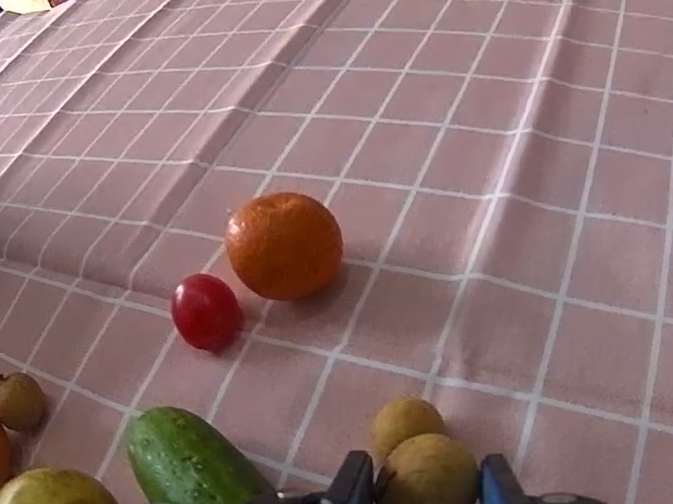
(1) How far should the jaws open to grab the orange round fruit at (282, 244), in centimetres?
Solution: About 4.5cm.
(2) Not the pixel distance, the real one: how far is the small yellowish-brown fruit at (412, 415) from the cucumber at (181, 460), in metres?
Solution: About 0.075m.
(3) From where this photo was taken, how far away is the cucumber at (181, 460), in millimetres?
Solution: About 181mm.
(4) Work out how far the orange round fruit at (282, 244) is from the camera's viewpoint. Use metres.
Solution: About 0.227m.
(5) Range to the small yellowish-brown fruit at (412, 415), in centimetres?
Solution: About 19.6cm.
